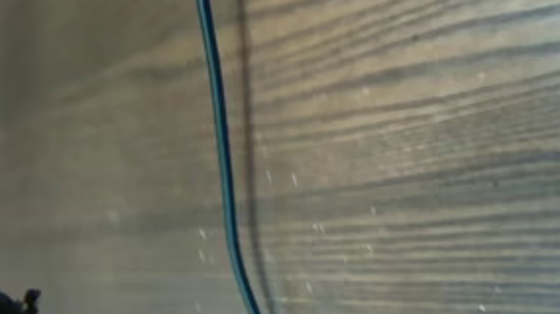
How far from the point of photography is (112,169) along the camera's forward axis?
0.322 metres

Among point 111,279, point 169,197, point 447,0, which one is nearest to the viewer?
point 447,0

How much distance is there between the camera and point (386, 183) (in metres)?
0.211

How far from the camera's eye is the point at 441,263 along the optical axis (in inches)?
8.06

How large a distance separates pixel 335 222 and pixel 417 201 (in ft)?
0.120

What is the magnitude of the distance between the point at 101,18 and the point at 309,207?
0.464ft

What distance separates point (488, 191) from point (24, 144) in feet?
0.940

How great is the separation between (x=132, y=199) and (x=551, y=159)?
20.5 centimetres

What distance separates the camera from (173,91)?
0.275 m

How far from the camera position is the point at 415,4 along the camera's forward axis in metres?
0.188

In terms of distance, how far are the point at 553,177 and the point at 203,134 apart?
0.144 metres

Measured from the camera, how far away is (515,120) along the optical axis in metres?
0.176

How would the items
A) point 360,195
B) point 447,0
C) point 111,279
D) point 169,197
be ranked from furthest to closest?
point 111,279 > point 169,197 > point 360,195 > point 447,0

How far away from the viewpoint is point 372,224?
8.63 inches

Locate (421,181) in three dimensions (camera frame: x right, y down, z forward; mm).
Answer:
(45, 8, 202)

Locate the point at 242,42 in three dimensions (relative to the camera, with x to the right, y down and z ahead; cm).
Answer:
(-1.4, -4.4, 24.1)

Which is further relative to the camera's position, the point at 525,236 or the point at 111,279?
the point at 111,279

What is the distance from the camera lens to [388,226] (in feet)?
0.705

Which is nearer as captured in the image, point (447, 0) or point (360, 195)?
point (447, 0)

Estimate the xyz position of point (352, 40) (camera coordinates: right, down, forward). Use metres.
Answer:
(0.024, -0.038, 0.206)

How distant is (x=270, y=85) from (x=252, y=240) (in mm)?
66

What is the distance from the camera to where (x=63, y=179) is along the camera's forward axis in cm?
35.7

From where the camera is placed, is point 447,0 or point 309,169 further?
point 309,169
